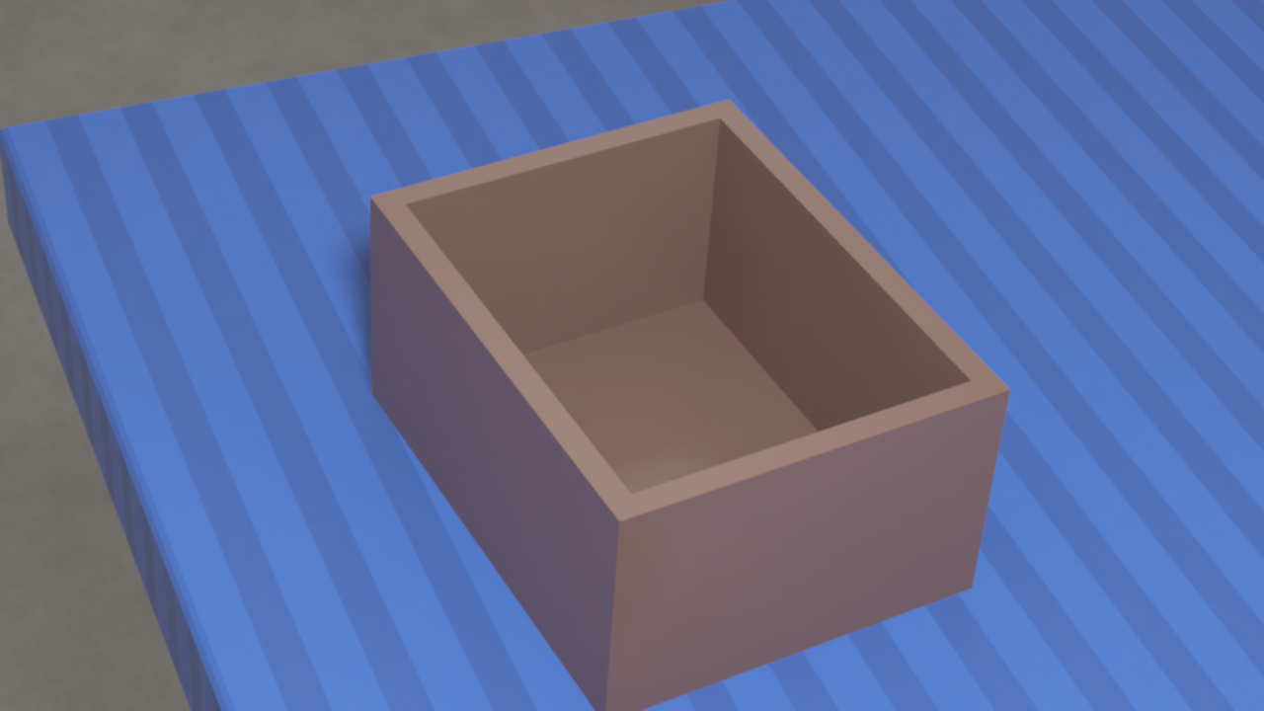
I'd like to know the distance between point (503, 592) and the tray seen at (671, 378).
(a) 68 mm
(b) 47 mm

a

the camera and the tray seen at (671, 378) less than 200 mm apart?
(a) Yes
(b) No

b

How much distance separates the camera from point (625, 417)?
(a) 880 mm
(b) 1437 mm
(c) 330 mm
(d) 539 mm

d

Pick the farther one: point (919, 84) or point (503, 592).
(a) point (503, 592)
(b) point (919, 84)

b

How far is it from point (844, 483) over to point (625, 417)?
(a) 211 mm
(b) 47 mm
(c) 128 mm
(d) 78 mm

d

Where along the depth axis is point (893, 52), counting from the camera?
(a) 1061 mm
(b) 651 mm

b

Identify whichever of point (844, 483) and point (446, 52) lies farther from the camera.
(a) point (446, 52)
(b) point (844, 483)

a

